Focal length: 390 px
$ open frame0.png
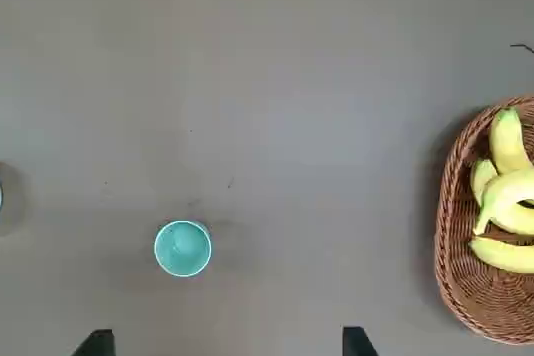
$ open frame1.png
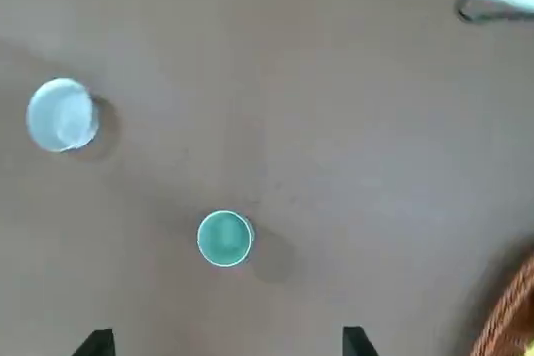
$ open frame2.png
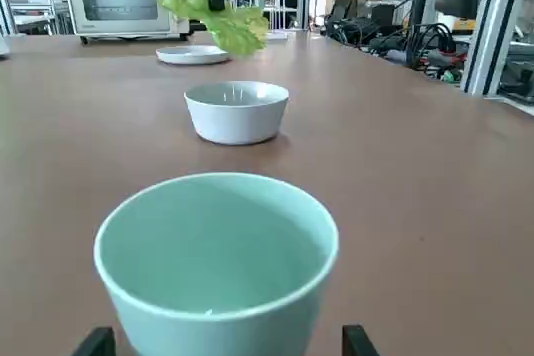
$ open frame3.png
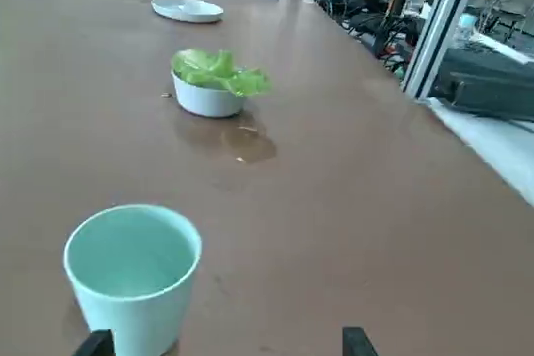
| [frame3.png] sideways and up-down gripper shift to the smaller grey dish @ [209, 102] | 5 centimetres left / 14 centimetres up |
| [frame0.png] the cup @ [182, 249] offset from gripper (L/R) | 10 centimetres left |
